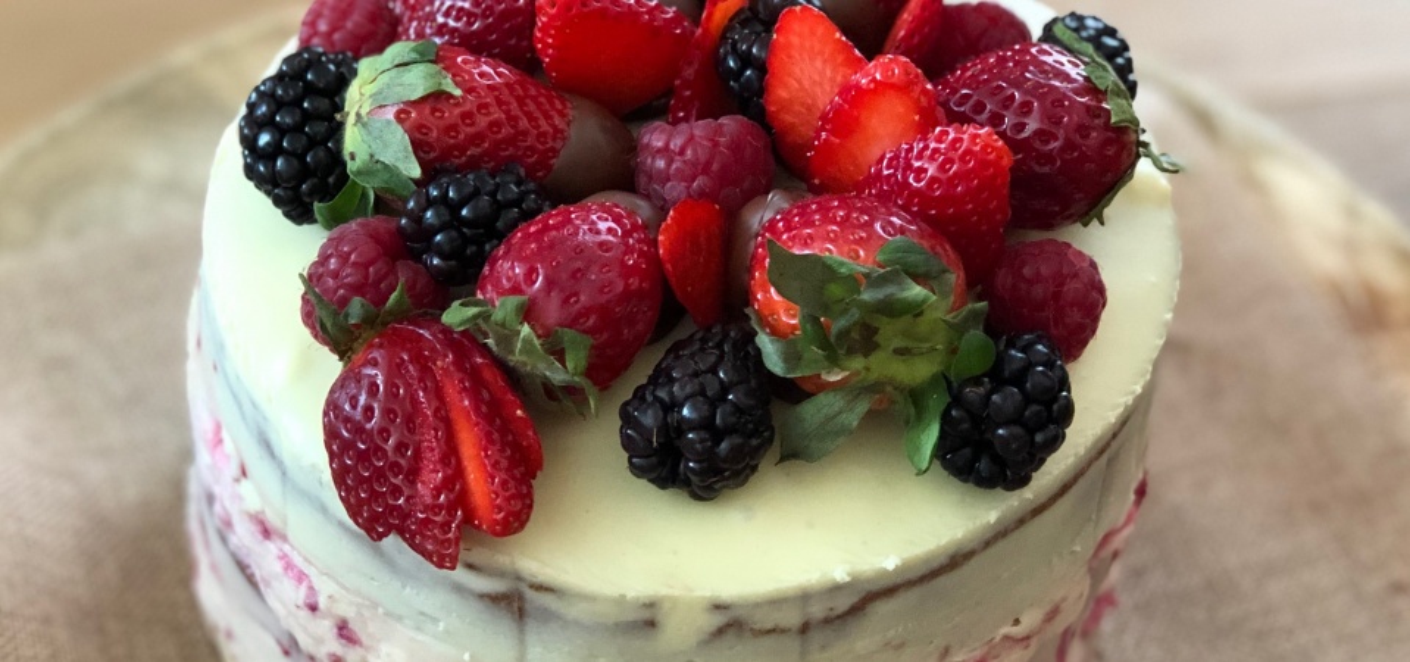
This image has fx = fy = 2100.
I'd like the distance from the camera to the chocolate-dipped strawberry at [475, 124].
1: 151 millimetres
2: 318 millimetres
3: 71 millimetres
2
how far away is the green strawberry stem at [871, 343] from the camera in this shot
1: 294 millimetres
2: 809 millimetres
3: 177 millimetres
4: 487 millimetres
1
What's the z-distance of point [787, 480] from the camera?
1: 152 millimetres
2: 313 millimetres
2
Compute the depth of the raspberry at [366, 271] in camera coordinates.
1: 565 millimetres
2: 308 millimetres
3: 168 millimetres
2
